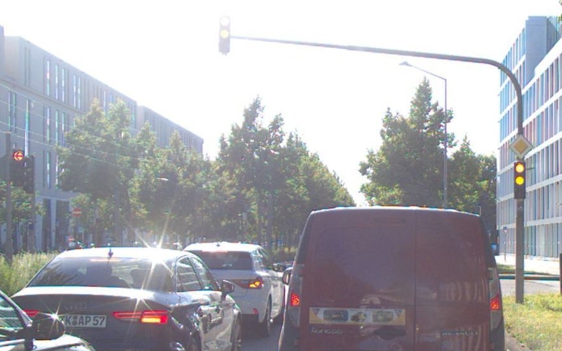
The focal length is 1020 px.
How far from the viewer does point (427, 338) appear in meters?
7.34

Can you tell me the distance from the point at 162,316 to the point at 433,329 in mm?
2858

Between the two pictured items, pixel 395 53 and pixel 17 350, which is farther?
pixel 395 53

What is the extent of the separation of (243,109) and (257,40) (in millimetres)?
46681

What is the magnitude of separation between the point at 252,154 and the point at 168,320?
60.4 meters

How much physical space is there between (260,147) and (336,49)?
4538 cm

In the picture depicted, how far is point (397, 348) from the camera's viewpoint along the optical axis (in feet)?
24.0

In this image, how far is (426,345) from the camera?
7319 millimetres

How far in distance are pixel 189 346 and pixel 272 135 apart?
198 ft

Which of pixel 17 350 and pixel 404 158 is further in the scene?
pixel 404 158

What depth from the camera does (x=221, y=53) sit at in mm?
23758

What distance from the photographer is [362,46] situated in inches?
937

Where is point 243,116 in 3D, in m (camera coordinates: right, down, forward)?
(-2.47, -3.76, 70.26)

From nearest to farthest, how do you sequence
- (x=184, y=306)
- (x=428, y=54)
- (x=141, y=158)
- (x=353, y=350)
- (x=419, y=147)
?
(x=353, y=350)
(x=184, y=306)
(x=428, y=54)
(x=419, y=147)
(x=141, y=158)

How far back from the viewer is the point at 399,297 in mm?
7360

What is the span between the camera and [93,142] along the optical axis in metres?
71.7

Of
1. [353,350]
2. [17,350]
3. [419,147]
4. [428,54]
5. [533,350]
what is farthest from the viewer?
[419,147]

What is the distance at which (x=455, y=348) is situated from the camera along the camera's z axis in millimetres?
7316

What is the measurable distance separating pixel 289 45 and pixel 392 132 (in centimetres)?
4458

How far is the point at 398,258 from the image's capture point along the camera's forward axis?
7.39 m

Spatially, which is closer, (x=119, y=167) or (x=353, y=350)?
(x=353, y=350)

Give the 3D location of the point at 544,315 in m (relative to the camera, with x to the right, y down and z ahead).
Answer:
(5.00, 2.54, 18.92)

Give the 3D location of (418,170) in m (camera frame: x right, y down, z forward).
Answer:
(8.95, -0.34, 66.22)
